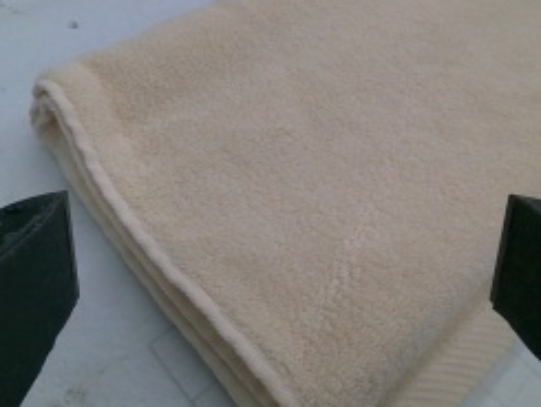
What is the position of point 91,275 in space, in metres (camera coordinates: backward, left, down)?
(-0.174, 0.066, 0.027)

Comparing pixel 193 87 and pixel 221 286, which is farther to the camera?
pixel 193 87

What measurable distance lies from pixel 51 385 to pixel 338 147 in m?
0.136

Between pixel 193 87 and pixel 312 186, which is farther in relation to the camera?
pixel 193 87

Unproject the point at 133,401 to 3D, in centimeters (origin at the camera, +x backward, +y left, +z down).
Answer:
(-15.2, 4.4, 6.3)

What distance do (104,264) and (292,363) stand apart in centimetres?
8.1

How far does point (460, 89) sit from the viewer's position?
227 mm

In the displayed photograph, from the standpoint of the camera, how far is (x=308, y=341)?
147mm

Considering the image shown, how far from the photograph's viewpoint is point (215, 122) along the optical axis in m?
0.196

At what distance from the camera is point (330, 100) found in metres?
0.212

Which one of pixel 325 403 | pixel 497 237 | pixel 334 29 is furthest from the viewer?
pixel 334 29

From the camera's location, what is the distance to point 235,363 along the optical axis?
0.467ft

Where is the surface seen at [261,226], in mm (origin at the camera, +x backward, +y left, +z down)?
(-171, 3, 8)

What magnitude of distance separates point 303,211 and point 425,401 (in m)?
0.076

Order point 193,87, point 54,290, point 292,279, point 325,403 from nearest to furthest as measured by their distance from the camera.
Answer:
point 54,290 → point 325,403 → point 292,279 → point 193,87

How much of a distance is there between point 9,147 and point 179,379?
126 millimetres

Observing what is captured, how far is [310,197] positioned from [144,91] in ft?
0.274

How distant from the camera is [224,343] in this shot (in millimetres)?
143

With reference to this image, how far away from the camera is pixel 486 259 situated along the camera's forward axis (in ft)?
0.582

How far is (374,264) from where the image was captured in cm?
16.8

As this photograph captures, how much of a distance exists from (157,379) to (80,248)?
5.8 cm

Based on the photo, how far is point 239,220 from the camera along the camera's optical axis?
17.1cm

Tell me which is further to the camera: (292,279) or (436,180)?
(436,180)
